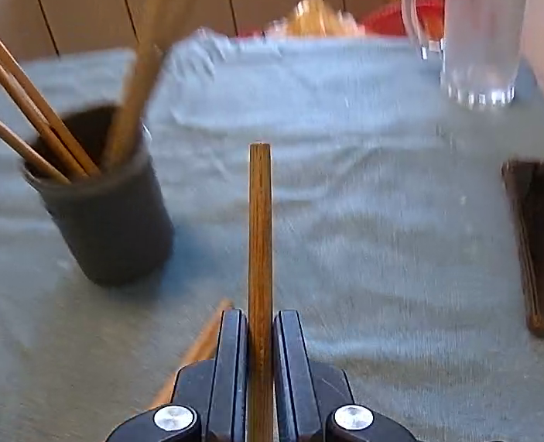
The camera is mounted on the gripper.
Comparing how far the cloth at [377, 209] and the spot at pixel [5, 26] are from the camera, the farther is the spot at pixel [5, 26].
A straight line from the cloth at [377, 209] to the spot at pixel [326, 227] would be 1.7 inches long.
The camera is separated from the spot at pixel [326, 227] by 13.3 inches.
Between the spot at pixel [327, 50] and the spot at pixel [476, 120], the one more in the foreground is the spot at pixel [476, 120].
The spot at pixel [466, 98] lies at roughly 17.1 inches from the camera.
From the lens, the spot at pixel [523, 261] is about 11.5 inches away.
